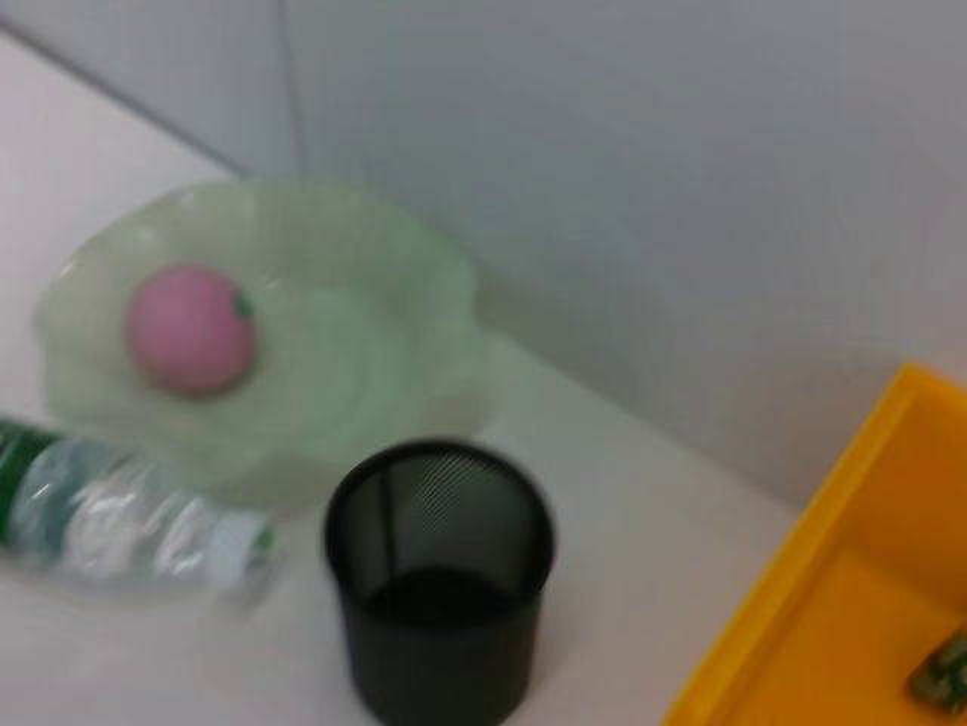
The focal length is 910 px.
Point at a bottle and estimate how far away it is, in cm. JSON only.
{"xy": [92, 510], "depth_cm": 38.7}
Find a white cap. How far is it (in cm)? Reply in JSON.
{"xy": [233, 551], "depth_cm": 38.5}
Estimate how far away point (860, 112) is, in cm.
31.9
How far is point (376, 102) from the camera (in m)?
0.485
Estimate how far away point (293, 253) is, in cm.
53.9
